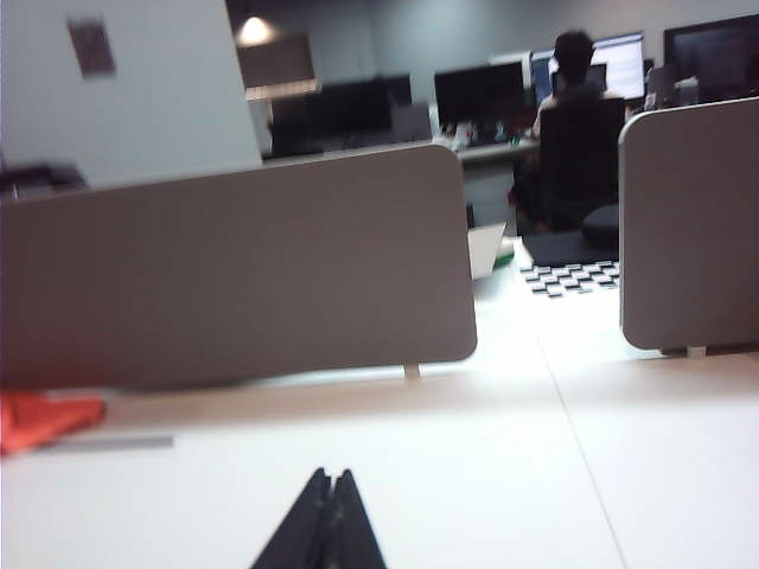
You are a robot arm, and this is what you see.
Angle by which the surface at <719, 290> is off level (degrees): 87°
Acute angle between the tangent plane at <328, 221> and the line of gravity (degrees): 3°
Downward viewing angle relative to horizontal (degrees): 19°
